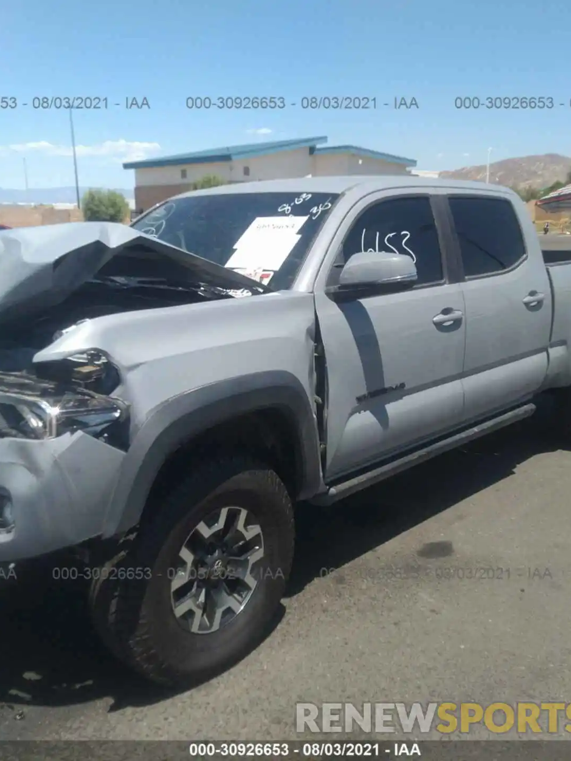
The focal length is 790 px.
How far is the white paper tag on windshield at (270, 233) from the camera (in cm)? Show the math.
Opposite edges: (233, 248), (307, 216)
Real size: about 40.8 cm
Apparent size = sqrt((307 - 233)^2 + (248 - 216)^2) = 81 px
Depth = focal length * real size / apparent size = 790 * 40.8 / 81 = 397.9 cm
